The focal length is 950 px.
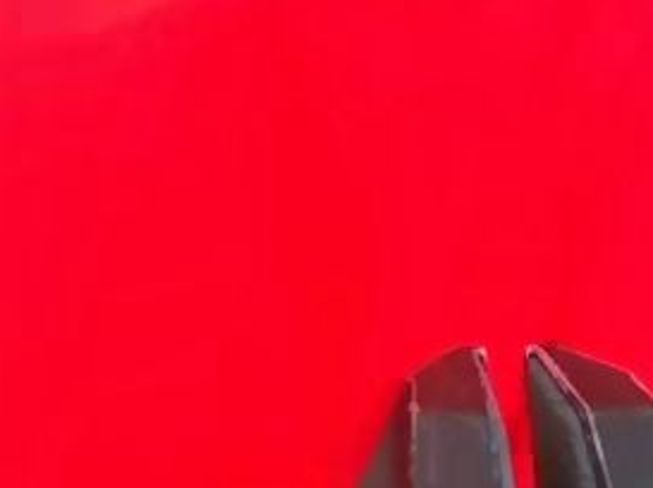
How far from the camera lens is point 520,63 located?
0.502 ft

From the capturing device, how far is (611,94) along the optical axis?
152 mm

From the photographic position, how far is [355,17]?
154 millimetres

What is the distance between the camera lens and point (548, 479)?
0.074 metres

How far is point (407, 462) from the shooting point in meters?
0.071

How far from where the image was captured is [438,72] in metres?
0.151

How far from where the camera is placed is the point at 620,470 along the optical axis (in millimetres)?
66

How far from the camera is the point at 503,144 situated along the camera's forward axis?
0.482 feet

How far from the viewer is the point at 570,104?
15.1 cm
